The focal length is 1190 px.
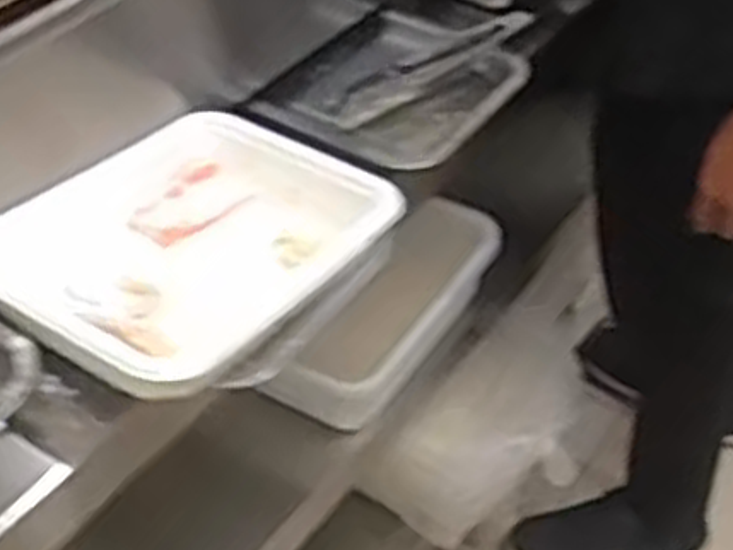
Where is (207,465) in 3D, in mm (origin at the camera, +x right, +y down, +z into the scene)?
(-201, 238, 1525)

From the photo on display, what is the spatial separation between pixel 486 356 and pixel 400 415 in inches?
4.61

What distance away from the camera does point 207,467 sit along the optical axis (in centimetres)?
152.4

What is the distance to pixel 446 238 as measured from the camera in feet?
4.131

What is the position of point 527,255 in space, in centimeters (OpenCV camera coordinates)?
(24.6, -3.3, 184.2)

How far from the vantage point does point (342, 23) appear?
1128 millimetres

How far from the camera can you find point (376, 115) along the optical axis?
974mm

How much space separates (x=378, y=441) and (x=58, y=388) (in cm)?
62.2

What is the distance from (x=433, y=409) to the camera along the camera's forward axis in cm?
133.1

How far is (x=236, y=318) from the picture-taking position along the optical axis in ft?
2.685

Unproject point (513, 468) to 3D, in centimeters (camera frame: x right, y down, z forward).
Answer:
(16.5, 21.6, 136.8)

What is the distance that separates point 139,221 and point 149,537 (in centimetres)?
87.9

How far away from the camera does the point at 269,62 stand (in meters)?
1.340

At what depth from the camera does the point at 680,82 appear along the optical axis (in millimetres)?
1087

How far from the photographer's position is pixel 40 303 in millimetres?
713

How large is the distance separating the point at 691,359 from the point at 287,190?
734 mm
